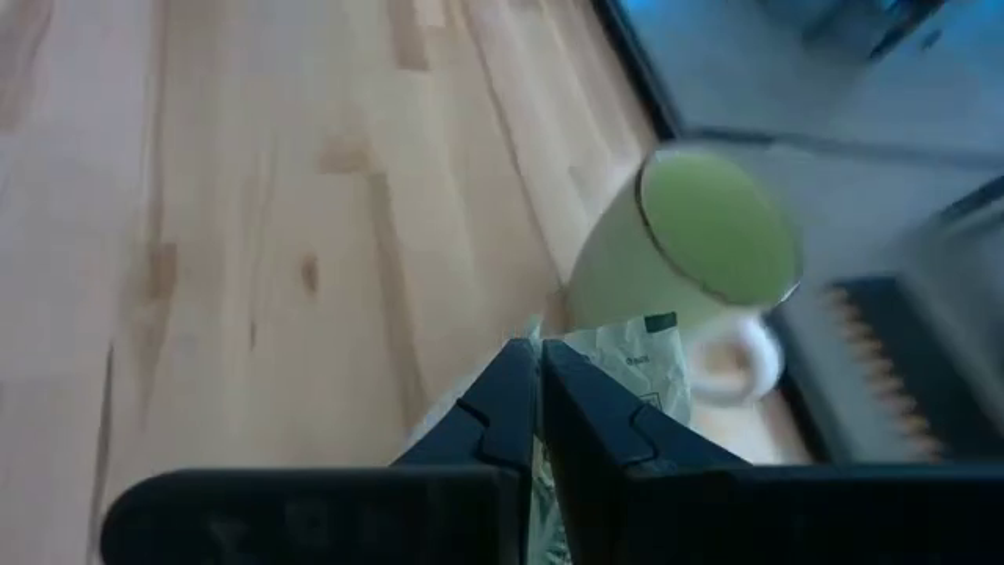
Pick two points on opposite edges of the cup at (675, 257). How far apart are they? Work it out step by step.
Physical size: about 8.4 cm
Edges: (601, 216), (768, 310)
Apparent size = sqrt((768 - 601)^2 + (310 - 216)^2) = 192 px
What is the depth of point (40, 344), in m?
0.207
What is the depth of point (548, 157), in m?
0.368
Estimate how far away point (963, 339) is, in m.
1.911
